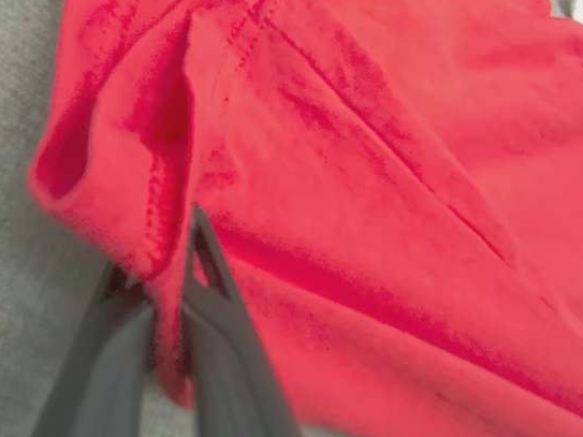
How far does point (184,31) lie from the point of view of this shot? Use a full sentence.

The range from the camera to point (184,31) is 11.3 cm.

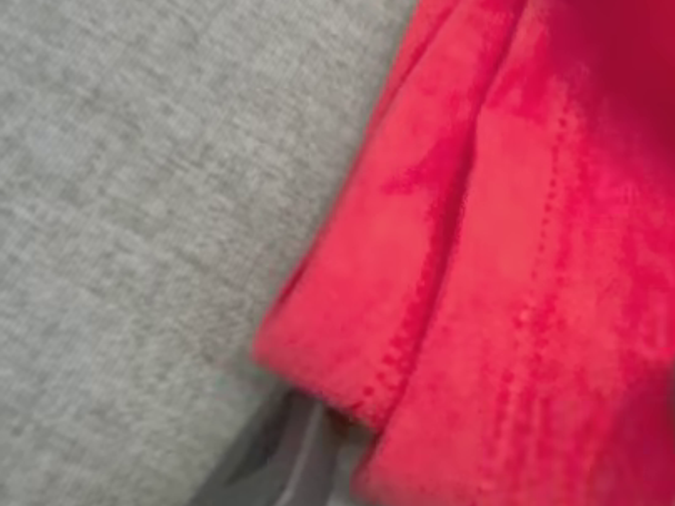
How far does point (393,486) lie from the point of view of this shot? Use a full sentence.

The range from the camera to point (393,486) is 9.1 cm.

